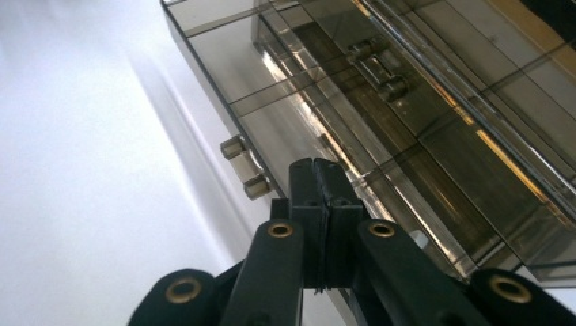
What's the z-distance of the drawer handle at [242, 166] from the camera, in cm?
15.3 cm or so.

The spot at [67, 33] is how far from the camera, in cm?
It's about 22.8 cm away.

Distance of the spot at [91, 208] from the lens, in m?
The camera is 0.177 m from the spot at [91, 208].

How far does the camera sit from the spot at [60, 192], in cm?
About 17.8 cm.

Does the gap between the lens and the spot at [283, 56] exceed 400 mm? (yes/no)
No

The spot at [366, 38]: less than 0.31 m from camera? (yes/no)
Yes

